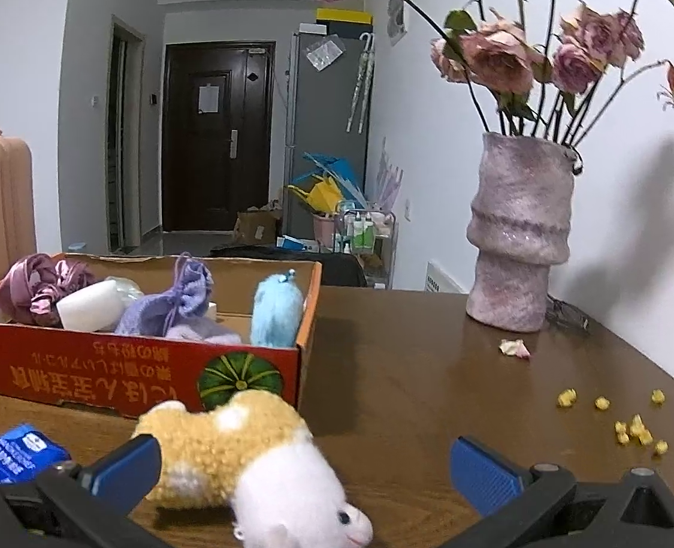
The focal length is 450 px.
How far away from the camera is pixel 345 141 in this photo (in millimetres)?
3011

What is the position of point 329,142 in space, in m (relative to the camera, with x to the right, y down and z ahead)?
(-0.045, -0.908, 3.000)

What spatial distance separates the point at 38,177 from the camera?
237.0 centimetres

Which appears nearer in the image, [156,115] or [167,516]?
[167,516]

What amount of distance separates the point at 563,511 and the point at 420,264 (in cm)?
165.0

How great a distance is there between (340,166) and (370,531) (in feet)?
8.54

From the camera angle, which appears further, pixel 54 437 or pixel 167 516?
pixel 54 437

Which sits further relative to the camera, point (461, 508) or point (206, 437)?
point (461, 508)

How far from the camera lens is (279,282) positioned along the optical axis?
36.7 cm

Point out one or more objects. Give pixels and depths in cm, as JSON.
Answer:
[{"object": "red cardboard box", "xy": [114, 374], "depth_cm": 28.3}]

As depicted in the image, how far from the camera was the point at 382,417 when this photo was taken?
33.5 cm

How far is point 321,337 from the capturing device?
1.561ft

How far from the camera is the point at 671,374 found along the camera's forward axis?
0.45 m

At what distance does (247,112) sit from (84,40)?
2.23 m

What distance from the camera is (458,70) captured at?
0.54 m

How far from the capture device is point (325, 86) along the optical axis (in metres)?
2.88

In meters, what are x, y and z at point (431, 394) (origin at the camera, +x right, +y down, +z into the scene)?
(0.084, 0.103, 0.375)

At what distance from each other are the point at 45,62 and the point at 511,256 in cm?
295.1
